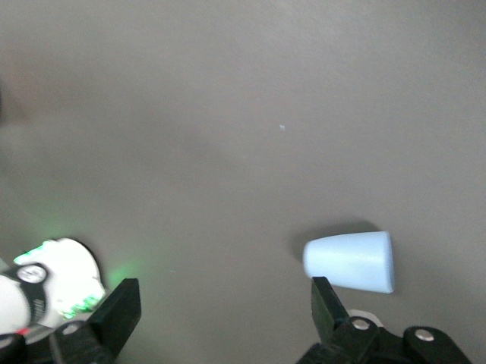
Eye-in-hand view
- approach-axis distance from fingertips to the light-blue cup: 20.6 cm
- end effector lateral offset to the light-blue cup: Right by 15.0 cm
